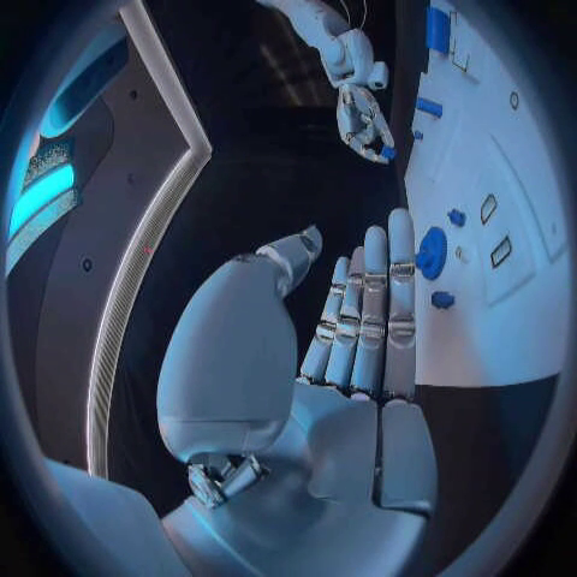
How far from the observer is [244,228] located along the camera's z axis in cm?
81.4

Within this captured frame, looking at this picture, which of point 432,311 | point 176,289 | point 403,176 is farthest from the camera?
point 176,289

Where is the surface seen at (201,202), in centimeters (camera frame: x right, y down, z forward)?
(-61.5, -47.0, 93.9)

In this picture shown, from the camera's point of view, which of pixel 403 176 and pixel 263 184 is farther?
pixel 263 184

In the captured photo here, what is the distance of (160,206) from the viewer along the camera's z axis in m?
0.873

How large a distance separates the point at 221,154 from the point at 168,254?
0.793 meters

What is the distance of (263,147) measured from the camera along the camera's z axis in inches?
40.44

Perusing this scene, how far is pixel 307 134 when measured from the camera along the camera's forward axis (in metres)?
0.992

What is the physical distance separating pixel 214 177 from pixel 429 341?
1.340m

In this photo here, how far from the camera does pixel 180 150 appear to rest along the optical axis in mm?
971

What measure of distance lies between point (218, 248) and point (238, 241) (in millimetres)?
120

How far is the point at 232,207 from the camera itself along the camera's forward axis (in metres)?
0.878

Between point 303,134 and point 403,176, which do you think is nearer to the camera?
point 403,176

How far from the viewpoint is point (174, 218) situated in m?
0.938

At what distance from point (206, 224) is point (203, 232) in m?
0.051

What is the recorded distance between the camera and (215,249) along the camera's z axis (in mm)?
801

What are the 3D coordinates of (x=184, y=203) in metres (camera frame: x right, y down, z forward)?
(-0.787, -0.501, 0.972)

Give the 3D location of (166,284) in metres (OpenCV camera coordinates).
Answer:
(-0.732, -0.024, 0.779)

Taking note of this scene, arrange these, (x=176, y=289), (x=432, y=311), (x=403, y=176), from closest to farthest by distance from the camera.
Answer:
(x=432, y=311)
(x=403, y=176)
(x=176, y=289)

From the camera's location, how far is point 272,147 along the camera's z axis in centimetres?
100.9

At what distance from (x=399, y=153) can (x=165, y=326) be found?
114.4 cm

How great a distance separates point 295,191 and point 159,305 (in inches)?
36.64
